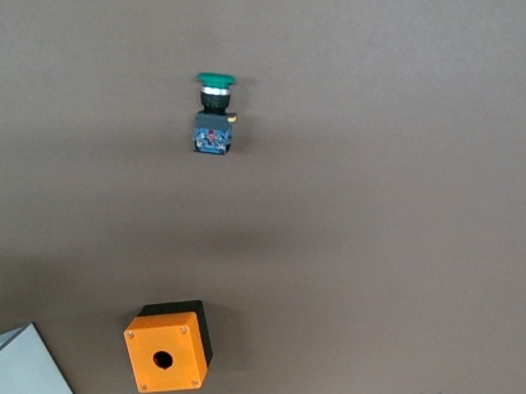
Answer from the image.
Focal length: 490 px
To grasp the orange box, the gripper must open about 3.5in.
